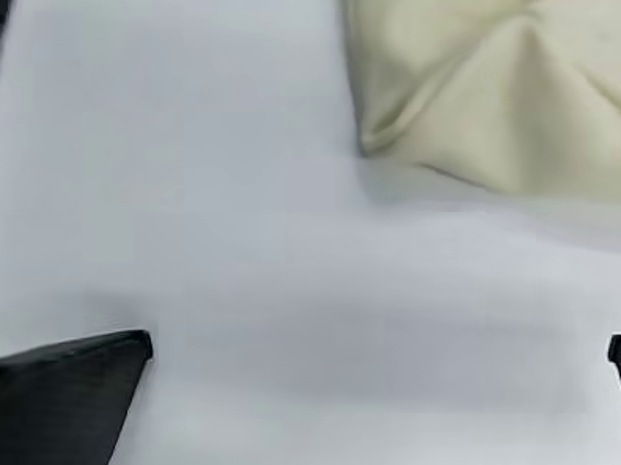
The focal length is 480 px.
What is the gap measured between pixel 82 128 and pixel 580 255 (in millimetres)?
121

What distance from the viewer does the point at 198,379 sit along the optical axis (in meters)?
0.11

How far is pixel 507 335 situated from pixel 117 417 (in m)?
0.08

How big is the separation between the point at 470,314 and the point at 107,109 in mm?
99

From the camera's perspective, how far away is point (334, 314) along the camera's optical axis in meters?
0.11

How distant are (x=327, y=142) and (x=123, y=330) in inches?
2.48

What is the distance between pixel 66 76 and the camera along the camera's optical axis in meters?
0.13

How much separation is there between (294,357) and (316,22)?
0.267 ft

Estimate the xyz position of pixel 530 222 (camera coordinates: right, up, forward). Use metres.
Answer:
(0.052, 0.003, 0.108)

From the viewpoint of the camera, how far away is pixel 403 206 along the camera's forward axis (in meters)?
0.11

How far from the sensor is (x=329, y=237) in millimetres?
114

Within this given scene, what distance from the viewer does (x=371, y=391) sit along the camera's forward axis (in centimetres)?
10.3

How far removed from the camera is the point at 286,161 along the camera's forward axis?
12.0cm

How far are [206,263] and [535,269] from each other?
0.08 meters

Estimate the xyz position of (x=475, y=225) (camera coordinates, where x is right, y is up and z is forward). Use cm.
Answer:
(3.9, 0.2, 11.0)

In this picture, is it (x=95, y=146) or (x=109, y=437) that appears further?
(x=95, y=146)

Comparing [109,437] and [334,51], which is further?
[334,51]

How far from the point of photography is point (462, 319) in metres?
0.10

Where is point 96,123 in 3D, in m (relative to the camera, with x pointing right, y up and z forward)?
(-0.049, 0.025, 0.129)

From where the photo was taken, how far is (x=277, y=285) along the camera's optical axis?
0.367 feet
